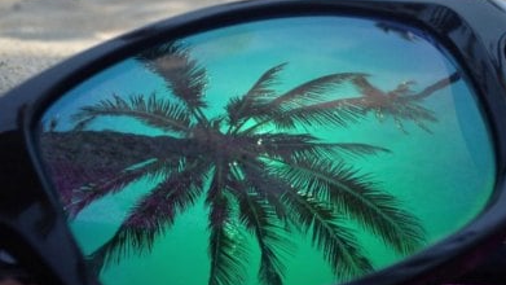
Can you tell how far the sunglasses lens at (268, 163) is from the camera?
approximately 16.9 cm
